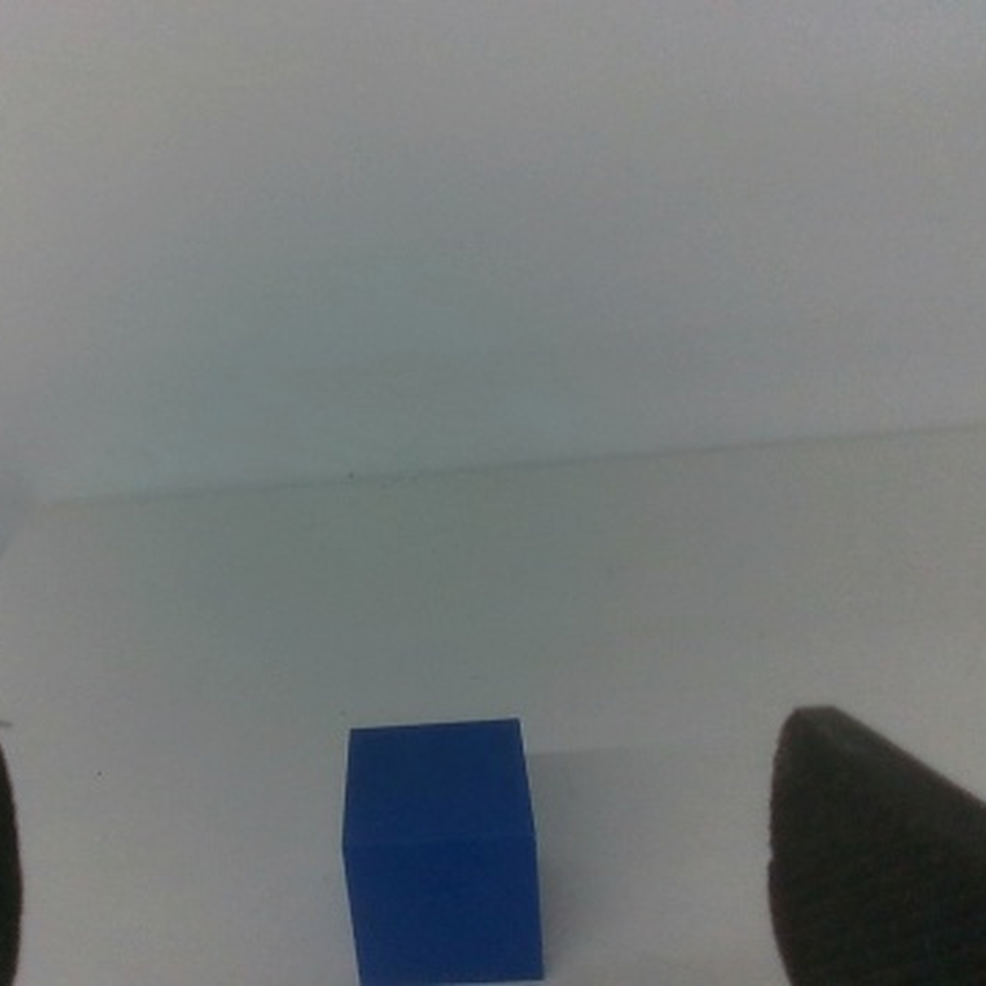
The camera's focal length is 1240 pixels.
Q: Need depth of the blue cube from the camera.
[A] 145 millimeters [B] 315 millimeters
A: B
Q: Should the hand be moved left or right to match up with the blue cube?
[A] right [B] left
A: A
